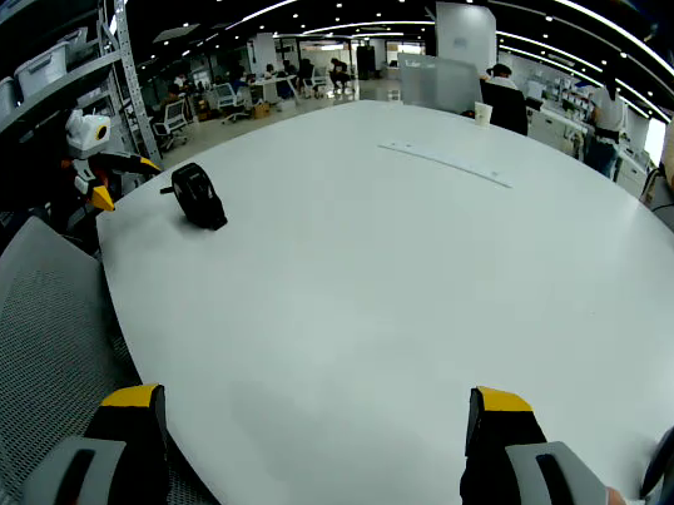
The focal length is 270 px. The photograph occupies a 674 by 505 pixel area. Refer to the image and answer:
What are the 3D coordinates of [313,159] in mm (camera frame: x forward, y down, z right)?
(500, -183, -44)

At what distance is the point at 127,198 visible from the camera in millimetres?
476

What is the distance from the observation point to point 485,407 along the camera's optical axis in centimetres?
8.0

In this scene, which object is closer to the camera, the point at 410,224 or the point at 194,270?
the point at 194,270

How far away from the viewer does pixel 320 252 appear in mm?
292

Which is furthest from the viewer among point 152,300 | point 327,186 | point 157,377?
point 327,186

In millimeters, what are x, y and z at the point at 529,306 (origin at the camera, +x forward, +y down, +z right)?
(218, 54, 200)

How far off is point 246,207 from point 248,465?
1.102 ft

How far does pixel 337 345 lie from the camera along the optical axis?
0.206 metres

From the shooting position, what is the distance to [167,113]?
9.192ft

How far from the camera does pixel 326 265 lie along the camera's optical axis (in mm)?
277

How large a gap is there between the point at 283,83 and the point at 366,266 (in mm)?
5518

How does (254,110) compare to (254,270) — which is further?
(254,110)

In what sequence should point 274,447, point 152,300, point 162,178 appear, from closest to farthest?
point 274,447 → point 152,300 → point 162,178

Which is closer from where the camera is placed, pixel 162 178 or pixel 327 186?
pixel 327 186

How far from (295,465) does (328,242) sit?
0.230m

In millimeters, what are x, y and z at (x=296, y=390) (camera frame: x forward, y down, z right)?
(177, 102, -29)

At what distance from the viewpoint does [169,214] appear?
0.383 m

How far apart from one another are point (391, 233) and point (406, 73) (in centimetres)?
106.9

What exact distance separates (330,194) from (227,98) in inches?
190.31

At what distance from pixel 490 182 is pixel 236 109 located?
492.7 centimetres

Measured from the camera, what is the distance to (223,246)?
1.015 feet

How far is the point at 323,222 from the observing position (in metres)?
0.336
